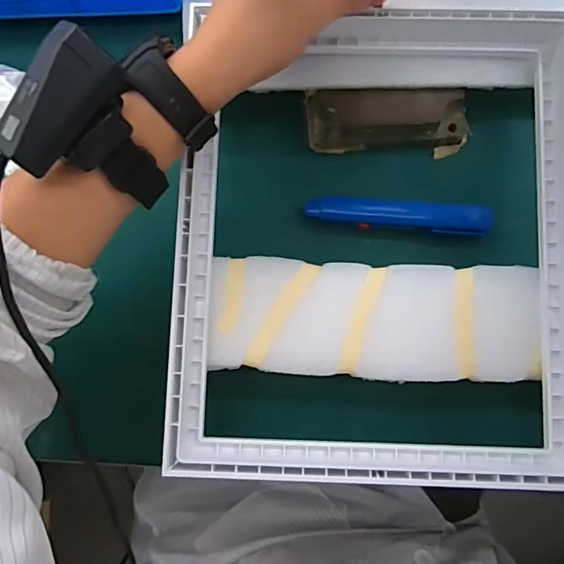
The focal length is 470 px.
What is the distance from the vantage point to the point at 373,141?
37.1 cm

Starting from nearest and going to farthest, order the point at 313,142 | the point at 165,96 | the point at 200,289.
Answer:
1. the point at 165,96
2. the point at 200,289
3. the point at 313,142

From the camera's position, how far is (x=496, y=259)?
34.4cm

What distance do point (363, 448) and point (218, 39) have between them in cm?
26.8

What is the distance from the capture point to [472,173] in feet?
1.228

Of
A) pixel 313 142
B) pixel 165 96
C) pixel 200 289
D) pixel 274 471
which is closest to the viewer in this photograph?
pixel 165 96

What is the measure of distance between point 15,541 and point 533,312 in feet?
1.108

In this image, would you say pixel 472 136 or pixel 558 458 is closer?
pixel 558 458

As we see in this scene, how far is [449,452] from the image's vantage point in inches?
12.15

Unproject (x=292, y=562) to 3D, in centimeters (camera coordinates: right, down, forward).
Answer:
(1.0, 25.9, 42.2)

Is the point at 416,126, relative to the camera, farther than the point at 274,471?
Yes

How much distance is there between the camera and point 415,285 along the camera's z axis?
33.0 cm

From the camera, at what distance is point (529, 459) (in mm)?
304

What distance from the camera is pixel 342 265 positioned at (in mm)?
341

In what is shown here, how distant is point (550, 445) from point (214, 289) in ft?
0.836

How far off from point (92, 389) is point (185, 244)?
0.159 m

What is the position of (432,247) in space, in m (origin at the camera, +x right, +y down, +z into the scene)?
(0.118, -0.027, 0.362)

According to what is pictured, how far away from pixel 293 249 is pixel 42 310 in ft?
0.561

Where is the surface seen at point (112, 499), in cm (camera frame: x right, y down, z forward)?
(-21.4, 27.6, 59.0)

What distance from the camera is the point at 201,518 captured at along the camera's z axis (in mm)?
499

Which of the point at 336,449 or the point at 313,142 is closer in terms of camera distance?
the point at 336,449

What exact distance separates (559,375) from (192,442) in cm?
25.5

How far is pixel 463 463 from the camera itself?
305 millimetres
